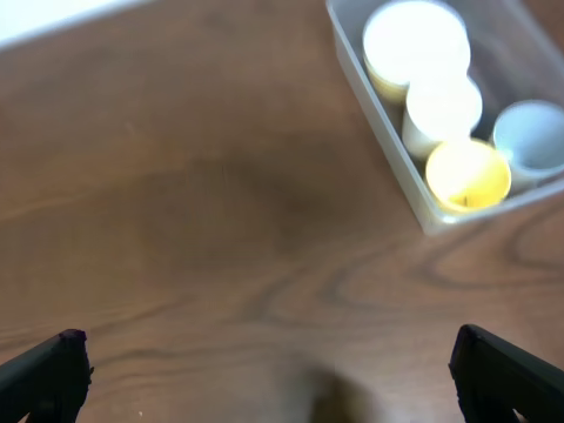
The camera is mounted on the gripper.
<question>Is the separation between the translucent white cup at (537, 131) and the tool tip below 0.2 meters?
A. No
B. Yes</question>
<answer>A</answer>
<question>Robot self-check: advance 0.1 meters in gripper direction; still short of the yellow bowl at (467, 175)?
A. No
B. Yes</question>
<answer>B</answer>
<question>How far left or right of the fingertips is the yellow bowl at (467, 175)?
A. right by 0.218 meters
B. left by 0.218 meters</question>
<answer>A</answer>
